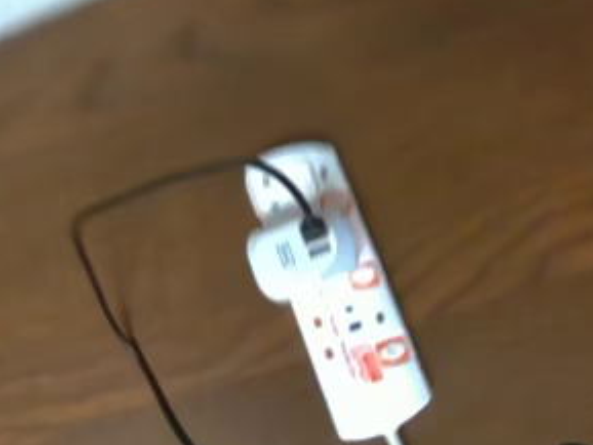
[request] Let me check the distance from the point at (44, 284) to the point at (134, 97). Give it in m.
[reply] I get 0.171 m.
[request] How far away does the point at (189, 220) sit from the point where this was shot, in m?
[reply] Around 0.516 m.
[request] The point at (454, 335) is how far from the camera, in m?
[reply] The camera is 0.477 m from the point at (454, 335).
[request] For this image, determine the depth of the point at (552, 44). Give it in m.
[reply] It's 0.527 m away.
